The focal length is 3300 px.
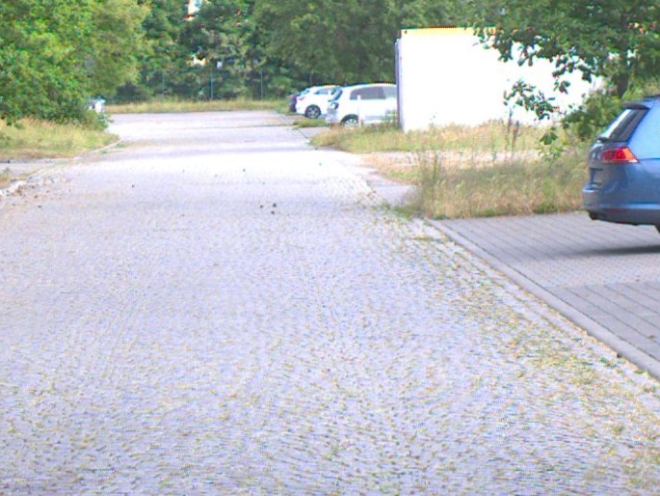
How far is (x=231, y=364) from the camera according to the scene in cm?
1892

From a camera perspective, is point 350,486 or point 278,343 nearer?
point 350,486

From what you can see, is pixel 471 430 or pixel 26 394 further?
pixel 26 394

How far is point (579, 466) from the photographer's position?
1407cm

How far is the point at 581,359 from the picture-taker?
1989cm

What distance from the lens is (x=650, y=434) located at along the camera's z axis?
15451mm

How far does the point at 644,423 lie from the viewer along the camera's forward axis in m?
16.0

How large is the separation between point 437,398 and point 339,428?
1606 millimetres

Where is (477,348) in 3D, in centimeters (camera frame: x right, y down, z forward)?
(90, 61, 2016)

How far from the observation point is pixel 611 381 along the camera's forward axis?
1836 centimetres

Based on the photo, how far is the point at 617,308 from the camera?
80.3ft

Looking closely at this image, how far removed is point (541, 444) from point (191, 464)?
72.6 inches

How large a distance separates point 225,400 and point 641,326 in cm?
633

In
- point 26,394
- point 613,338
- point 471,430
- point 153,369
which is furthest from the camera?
point 613,338

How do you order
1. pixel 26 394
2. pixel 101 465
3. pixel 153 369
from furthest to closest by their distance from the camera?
pixel 153 369 → pixel 26 394 → pixel 101 465

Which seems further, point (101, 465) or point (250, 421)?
point (250, 421)

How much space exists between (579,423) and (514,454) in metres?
1.24

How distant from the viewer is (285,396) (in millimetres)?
16944

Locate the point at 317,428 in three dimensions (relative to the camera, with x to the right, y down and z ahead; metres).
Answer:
(-0.06, 0.83, 15.29)

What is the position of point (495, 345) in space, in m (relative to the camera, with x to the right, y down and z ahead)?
(1.02, 0.60, 20.49)

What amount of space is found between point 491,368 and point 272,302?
577cm

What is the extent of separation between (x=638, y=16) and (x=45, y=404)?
26.8 m

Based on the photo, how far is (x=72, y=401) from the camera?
16.7 metres
